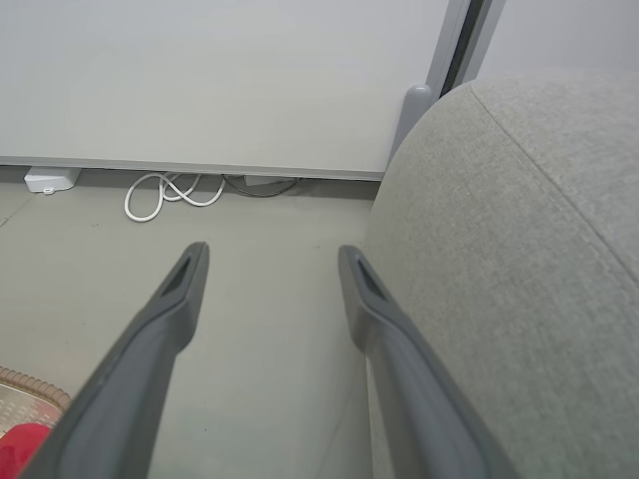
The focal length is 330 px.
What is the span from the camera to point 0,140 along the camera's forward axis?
53.7cm

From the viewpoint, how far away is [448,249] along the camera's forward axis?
0.19 m

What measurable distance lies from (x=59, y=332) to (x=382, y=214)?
0.45m

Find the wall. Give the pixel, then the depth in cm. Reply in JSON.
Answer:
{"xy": [186, 67], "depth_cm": 47.8}

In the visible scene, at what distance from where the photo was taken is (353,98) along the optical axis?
1.743 ft

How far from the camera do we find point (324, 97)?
0.53 metres

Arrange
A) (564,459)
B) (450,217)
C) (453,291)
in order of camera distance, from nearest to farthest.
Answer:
1. (564,459)
2. (453,291)
3. (450,217)

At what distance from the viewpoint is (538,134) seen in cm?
18.2

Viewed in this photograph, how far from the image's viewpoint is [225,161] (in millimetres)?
598

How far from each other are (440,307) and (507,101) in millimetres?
142

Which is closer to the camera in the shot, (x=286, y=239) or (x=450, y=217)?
(x=450, y=217)

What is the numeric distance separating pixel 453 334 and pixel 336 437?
275 mm

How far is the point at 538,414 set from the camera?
114 mm

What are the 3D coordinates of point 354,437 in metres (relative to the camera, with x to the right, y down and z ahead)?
(0.038, 0.223, 0.371)

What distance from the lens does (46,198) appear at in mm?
598

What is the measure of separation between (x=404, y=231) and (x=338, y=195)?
18.07 inches

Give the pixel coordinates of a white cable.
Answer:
(172, 192)

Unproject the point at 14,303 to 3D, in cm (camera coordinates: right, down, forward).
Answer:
(-45.5, 9.6, 42.5)

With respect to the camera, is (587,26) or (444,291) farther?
(587,26)
